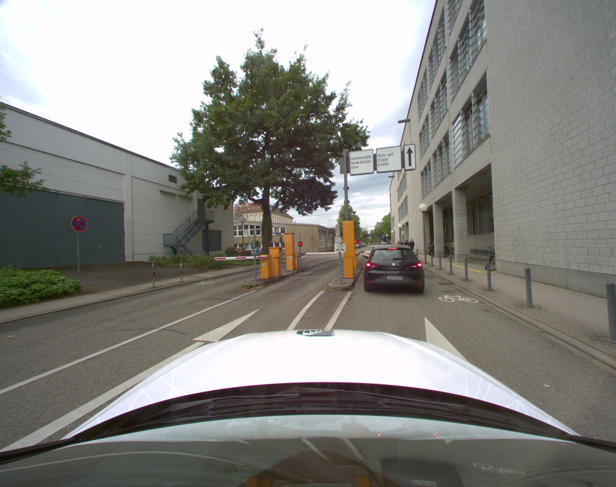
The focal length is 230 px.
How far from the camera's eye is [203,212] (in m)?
23.9

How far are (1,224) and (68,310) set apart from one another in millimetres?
9797

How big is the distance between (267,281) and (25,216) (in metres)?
13.6

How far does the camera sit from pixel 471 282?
7.95m

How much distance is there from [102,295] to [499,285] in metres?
13.1

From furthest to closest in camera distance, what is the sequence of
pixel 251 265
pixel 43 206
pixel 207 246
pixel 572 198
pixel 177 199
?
pixel 207 246 → pixel 177 199 → pixel 251 265 → pixel 43 206 → pixel 572 198

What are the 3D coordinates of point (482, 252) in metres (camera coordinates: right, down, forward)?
(13.98, 0.88, 18.90)

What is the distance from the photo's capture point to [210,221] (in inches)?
895

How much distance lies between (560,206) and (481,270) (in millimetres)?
4753

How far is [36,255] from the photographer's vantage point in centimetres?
1217

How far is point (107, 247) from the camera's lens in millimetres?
15440

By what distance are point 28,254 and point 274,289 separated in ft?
45.3

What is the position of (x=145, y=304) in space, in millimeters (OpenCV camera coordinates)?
(-4869, 1798, 6732)

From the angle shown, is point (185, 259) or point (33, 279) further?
point (185, 259)

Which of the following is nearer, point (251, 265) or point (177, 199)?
point (251, 265)

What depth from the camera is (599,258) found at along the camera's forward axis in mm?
5368

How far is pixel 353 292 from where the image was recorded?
7.02 meters

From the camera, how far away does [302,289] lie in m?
7.88

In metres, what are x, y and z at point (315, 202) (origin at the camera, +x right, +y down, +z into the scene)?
(0.30, -4.14, 24.62)

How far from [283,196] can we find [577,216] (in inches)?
902

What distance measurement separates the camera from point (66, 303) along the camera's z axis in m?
6.94

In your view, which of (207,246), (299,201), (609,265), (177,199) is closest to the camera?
(609,265)

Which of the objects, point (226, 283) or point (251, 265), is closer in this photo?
point (226, 283)
